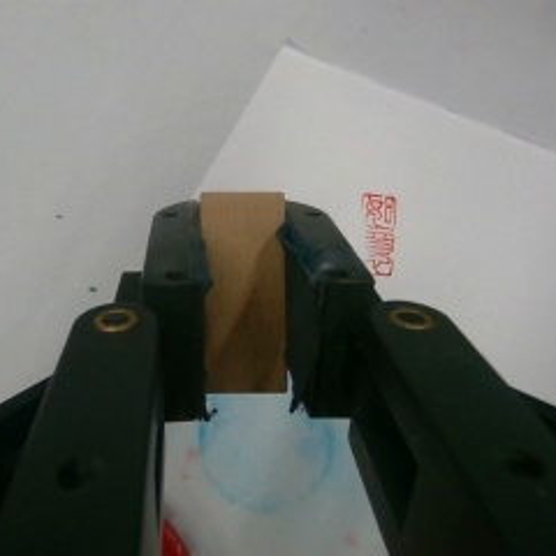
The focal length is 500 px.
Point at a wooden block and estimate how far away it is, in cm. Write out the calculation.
Position in the image: (242, 216)
Opposite edges: (242, 192), (245, 389)
Size in the image = √((245 − 242)² + (389 − 192)²) = 197 px
Actual size ≈ 4.0 cm
Distance from the camera = focal length × actual size / size in the image = 500 × 4.0 / 197 = 10.2 cm
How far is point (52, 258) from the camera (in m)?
0.193
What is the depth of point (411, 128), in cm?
19.9
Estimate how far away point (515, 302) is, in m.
0.178
